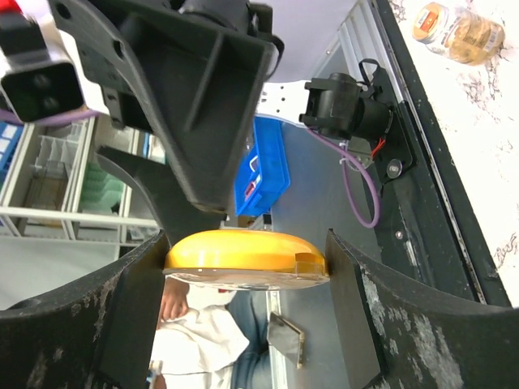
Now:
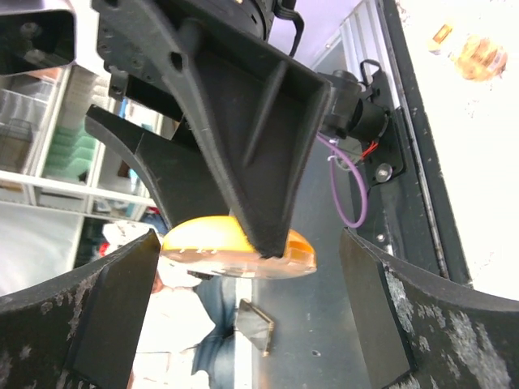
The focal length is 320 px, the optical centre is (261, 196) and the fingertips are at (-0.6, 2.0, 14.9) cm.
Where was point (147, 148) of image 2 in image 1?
[144, 172]
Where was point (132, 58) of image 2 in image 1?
[110, 73]
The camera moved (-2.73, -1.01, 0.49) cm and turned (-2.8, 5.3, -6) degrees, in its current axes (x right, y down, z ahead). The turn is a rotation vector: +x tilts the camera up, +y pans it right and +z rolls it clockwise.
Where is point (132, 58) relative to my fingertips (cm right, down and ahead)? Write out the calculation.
In image 1: (110, 73)
Lens distortion: small
Corrected for the turn = (110, 73) rotated by (2.8, -5.3, 6) degrees = (84, 30)
Shift in x = 84 − 132 = -48 px
Pixels from centre = 84 − 261 = -177 px
Depth = (focal length × move right − pixels from centre × move ahead) / shift = (320 × (-2.73) − (-177) × 0.49) / (-48) = (-873.6 − (-86.73)) / (-48) = -786.87 / (-48) = 16.4 cm
Right of the camera = (x − centre x) × depth / focal length = (132 − 261) × 16.4 / 320 = -6.6 cm
Down from the camera = (y − centre y) × depth / focal length = (58 − 196) × 16.4 / 320 = -7.1 cm
From the fingertips = (right, down, depth) − fingertips = (-6.6, -7.1, 16.4) − (-0.6, 2.0, 14.9) = (-6.0, -9.1, 1.5) cm
If I closed now, would that point be between the fingertips? no
